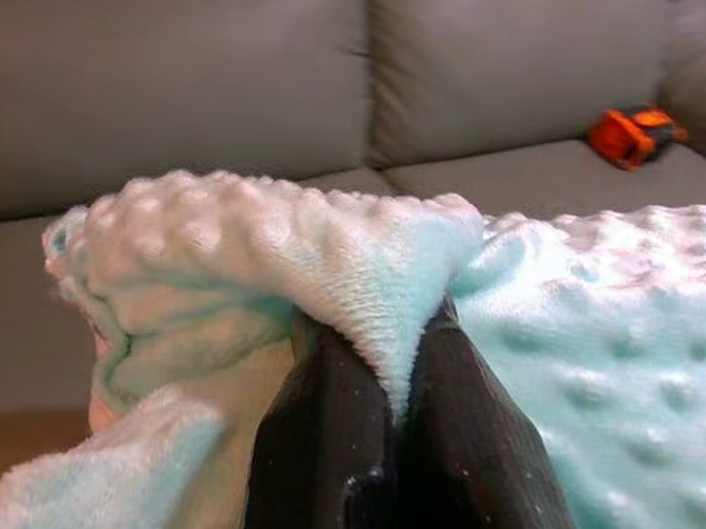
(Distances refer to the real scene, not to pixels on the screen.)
Next, the distance between the spot at [678, 246] and the spot at [662, 476]. Roughly is fine.
Approx. 3 inches.
So which is further, the spot at [674, 238] or the spot at [665, 351]?
The spot at [674, 238].
What's the z-distance of the spot at [662, 476] from the camera? Roughly is fine.
Approx. 4 inches.
farther from camera: the spot at [678, 246] or the spot at [626, 437]?
The spot at [678, 246].
What's the depth to the spot at [704, 264]? Roughly is fine.
Approx. 5 inches.
Checking: how far is the spot at [89, 265] from my camera right now? Roughly is fine.
Approx. 5 inches.
Please determine how far apart the spot at [665, 351] and the spot at [674, 238] are. Roughly is fine.
Approx. 2 inches.
